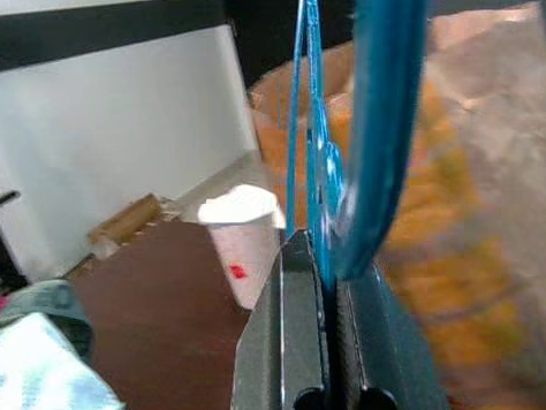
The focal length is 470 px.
- Which one is closer up, the surface at (544, 314) or the surface at (397, 191)?
- the surface at (397, 191)
- How far is the surface at (403, 326) from the surface at (418, 174)?
- around 16.9cm
- I want the one farther from the camera, the surface at (418, 174) or the surface at (403, 326).
- the surface at (418, 174)
- Who's farther from the camera here, the surface at (65, 291) or the surface at (449, 281)?
- the surface at (65, 291)
- Would you say the surface at (530, 344) sits under 40cm away from the camera?
- yep
